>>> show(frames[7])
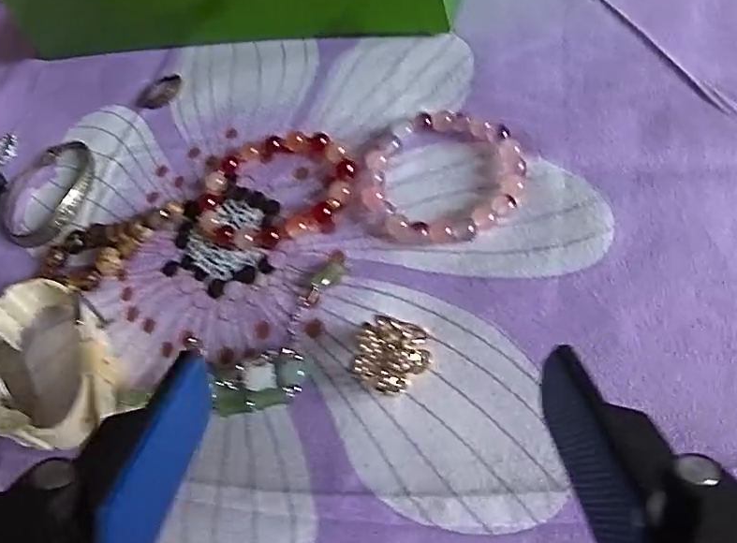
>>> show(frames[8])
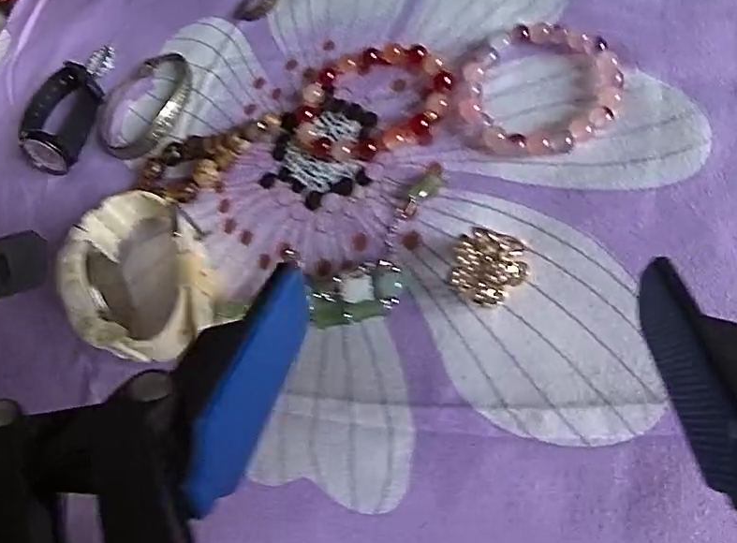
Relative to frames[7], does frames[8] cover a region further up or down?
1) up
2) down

2)

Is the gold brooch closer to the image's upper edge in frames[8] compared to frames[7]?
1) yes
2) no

1)

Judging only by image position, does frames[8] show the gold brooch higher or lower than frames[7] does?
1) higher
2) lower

1)

